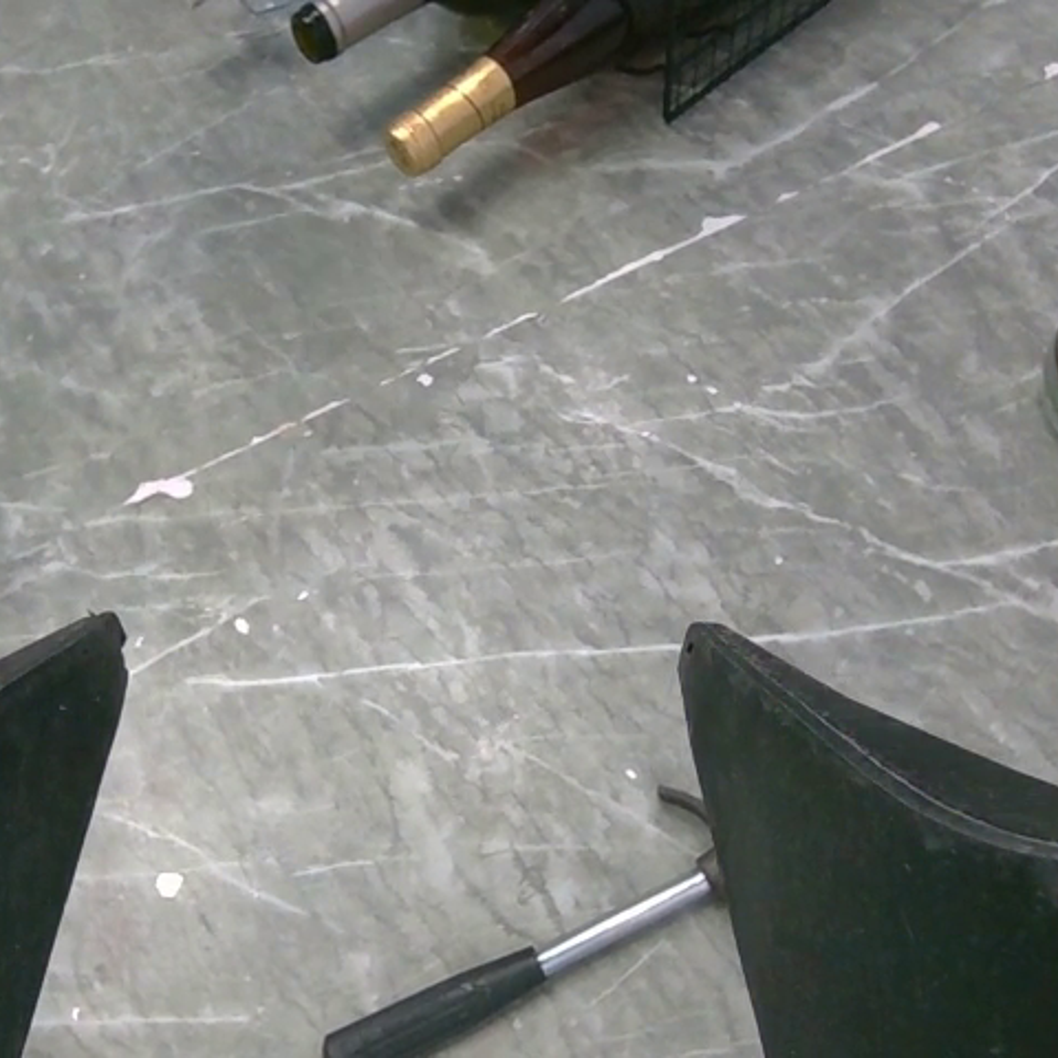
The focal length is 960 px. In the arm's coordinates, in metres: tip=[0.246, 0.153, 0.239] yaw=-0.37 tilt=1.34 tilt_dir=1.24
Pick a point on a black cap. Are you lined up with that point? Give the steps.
Black cap: pixel (322, 54)
Spot straight below the gripper: (514, 857)
Error right in the picture ≈ -0.080 m
Error up in the picture ≈ 0.387 m
Picture right, in the arm's axes = (cos(yaw), sin(yaw)) = (cos(-0.37), sin(-0.37)) = (0.932, -0.362)
Picture up, in the arm's axes = (-sin(yaw), cos(yaw)) = (0.362, 0.932)
Move = error right × picture right + error up × picture up = -0.080 × (0.932, -0.362) + 0.387 × (0.362, 0.932) = (0.066, 0.390) m
New position = tip + move = (0.246, 0.153) + (0.066, 0.390) = (0.312, 0.543) m
Distance to move = √(0.066² + 0.390²) = 0.396 m
Lined up (within 0.02 m)? 0.396 ≥ 0.02, so no
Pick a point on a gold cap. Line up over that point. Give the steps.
Gold cap: pixel (472, 104)
Spot straight below the gripper: (514, 857)
Error right in the picture ≈ -0.004 m
Error up in the picture ≈ 0.337 m
Picture right, in the arm's axes = (cos(yaw), sin(yaw)) = (cos(-0.37), sin(-0.37)) = (0.932, -0.362)
Picture up, in the arm's axes = (-sin(yaw), cos(yaw)) = (0.362, 0.932)
Move = error right × picture right + error up × picture up = -0.004 × (0.932, -0.362) + 0.337 × (0.362, 0.932) = (0.118, 0.316) m
New position = tip + move = (0.246, 0.153) + (0.118, 0.316) = (0.364, 0.469) m
Distance to move = √(0.118² + 0.316²) = 0.337 m
Already lined up (within 0.02 m)? 0.337 ≥ 0.02, so no
